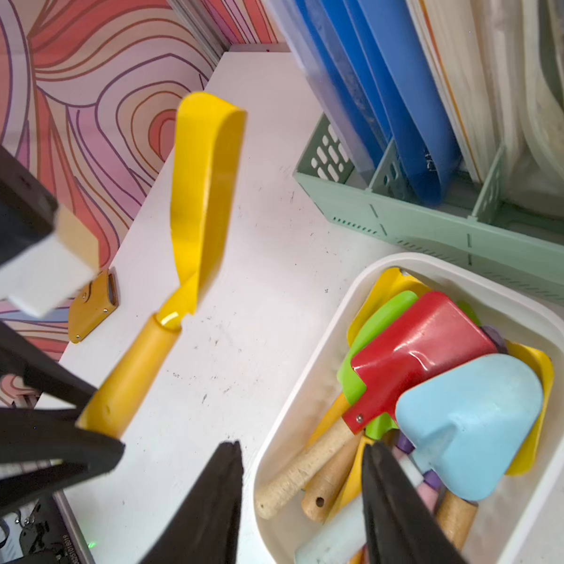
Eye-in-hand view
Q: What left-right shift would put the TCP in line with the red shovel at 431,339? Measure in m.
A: 0.090 meters right
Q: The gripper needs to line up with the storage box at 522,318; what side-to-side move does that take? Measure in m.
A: 0.148 meters right
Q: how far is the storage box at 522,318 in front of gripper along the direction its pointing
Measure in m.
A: 0.125 meters
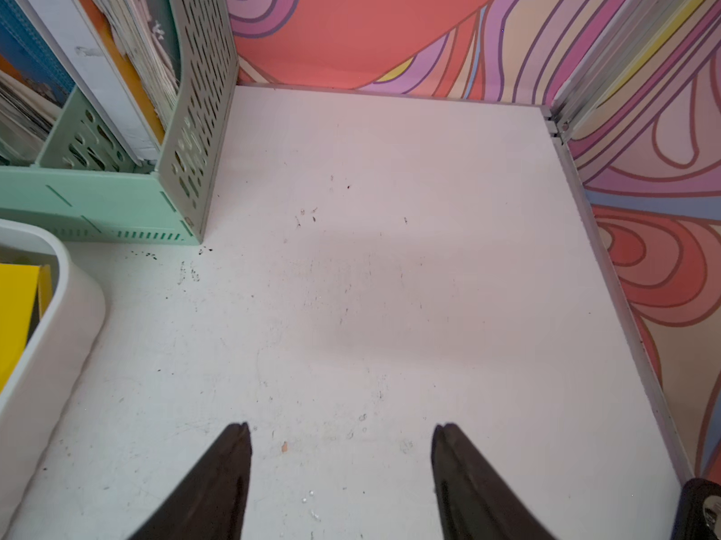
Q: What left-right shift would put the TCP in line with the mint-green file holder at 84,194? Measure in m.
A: 0.202 meters left
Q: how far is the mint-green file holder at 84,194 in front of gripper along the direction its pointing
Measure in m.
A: 0.166 meters
